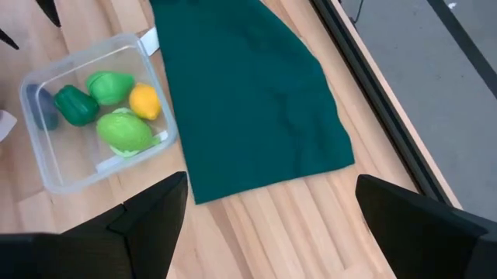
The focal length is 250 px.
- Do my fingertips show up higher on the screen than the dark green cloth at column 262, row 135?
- no
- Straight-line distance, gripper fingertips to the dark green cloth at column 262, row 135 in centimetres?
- about 25.3 cm
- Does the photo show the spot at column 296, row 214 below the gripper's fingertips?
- yes
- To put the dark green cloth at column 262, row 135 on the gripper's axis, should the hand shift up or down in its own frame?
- down
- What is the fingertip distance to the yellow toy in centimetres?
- about 28.4 cm
